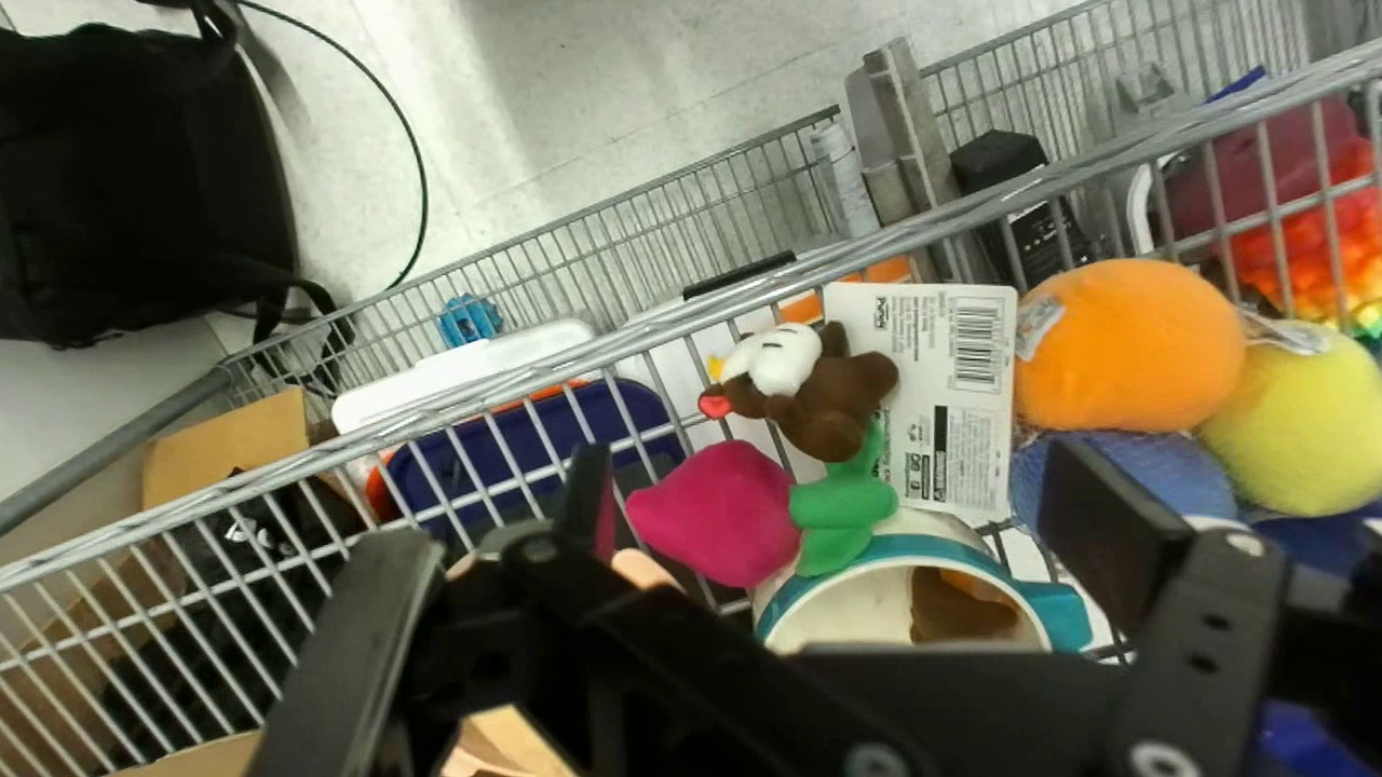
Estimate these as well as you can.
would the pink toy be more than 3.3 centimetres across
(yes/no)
yes
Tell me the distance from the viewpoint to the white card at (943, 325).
31.5 centimetres
